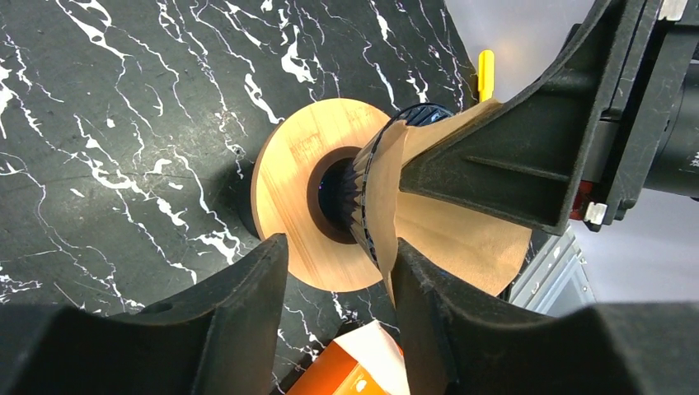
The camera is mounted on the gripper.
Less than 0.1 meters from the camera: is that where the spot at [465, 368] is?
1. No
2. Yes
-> 2
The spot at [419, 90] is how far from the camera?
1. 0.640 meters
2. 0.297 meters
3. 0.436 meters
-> 3
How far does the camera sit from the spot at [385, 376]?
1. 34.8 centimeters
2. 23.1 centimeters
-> 1
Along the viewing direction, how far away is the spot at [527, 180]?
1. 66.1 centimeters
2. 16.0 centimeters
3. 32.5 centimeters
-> 2
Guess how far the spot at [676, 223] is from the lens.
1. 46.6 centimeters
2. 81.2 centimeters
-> 1
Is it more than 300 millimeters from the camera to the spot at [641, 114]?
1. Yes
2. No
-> 2
